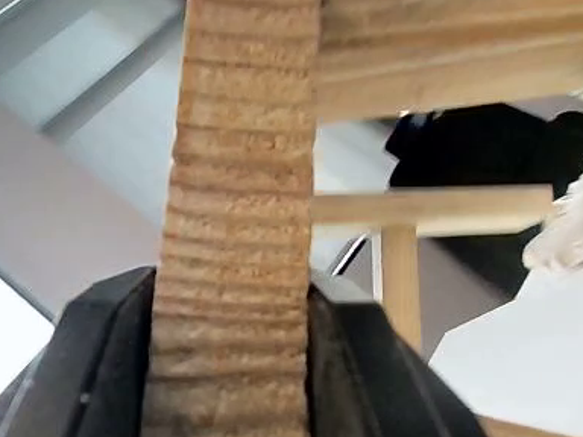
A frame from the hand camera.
Which has the larger depth value, the point at <336, 52> or the point at <242, 307>? the point at <336, 52>
Find the distance between the point at <280, 375> and the camera. around 7.8 centimeters
What's the camera depth reading for the point at <582, 261>? around 59.3 centimeters
What's the distance to the point at <196, 314> from the camera position? around 7.9 centimeters
What is the depth value of the point at <377, 346>? around 6.7 centimeters
What distance is the point at <239, 56> from the camera at? around 9.5 centimeters
If I drew a straight line from the point at <377, 346> to the point at <582, 261>, how long would it be? around 62.3 centimeters
